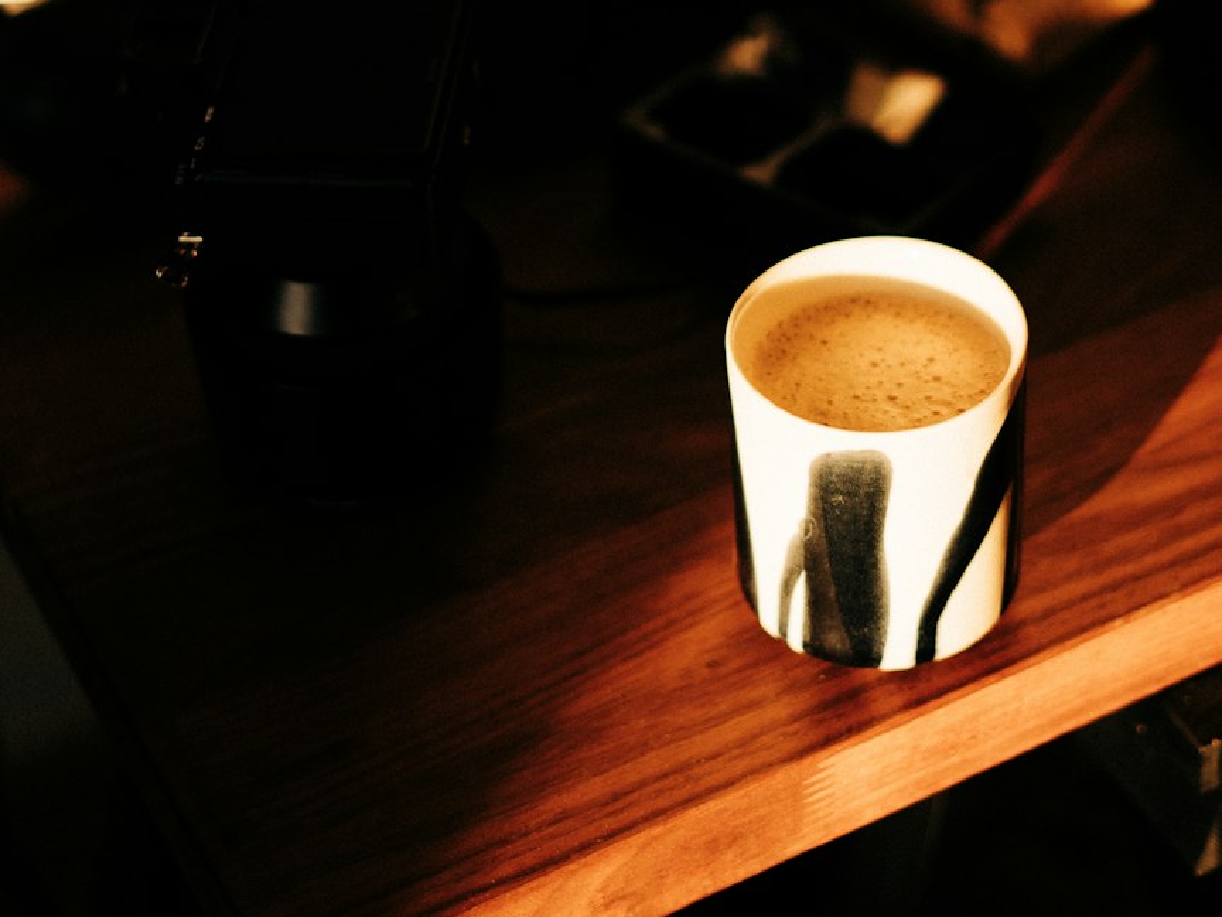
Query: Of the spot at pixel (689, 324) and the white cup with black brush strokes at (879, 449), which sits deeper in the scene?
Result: the spot at pixel (689, 324)
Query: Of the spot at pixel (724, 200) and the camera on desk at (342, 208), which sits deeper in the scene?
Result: the spot at pixel (724, 200)
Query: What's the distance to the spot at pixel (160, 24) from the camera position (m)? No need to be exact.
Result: ~0.85 m
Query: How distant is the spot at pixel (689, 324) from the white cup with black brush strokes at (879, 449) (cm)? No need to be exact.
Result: ~17 cm
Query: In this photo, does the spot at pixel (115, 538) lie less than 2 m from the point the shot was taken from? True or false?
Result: true
